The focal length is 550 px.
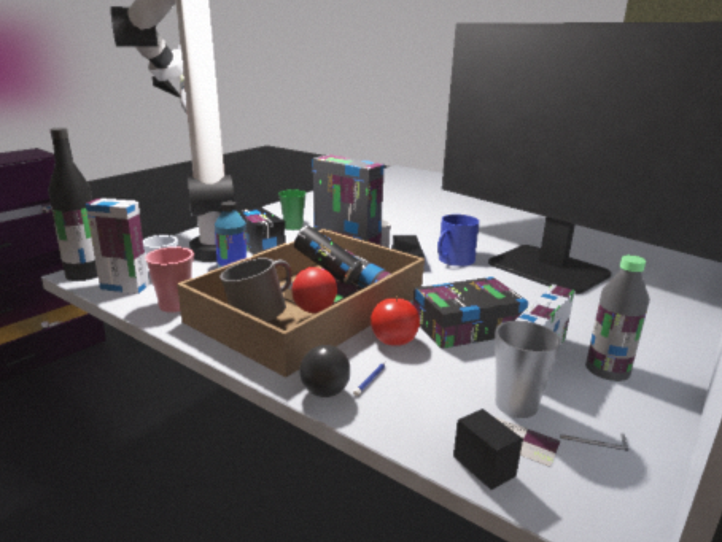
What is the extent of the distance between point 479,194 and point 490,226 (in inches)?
8.26

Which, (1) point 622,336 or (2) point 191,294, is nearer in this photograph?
(1) point 622,336

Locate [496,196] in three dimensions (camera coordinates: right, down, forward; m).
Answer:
(0.311, -0.171, 1.267)

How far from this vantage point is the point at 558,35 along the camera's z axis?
1070 mm

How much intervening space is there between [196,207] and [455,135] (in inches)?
24.56

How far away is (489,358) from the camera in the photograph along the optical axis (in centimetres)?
88.2

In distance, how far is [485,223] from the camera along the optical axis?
1513 mm

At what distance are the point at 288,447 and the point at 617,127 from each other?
1.460 meters

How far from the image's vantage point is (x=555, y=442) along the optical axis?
704 millimetres

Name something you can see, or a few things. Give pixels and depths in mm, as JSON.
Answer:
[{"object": "can", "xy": [328, 255], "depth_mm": 1005}, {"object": "box", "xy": [263, 229], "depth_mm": 1221}, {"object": "bottle", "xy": [229, 236], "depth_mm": 1124}]

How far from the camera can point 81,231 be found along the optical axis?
1.065 meters

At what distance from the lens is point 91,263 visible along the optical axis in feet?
3.602

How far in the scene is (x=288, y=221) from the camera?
1.404 m

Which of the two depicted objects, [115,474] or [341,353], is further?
[115,474]

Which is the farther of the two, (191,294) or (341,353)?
(191,294)

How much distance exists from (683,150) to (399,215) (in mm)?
744

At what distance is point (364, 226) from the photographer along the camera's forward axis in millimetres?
1159

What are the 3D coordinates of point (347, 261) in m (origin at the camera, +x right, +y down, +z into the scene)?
(-0.025, -0.017, 0.996)
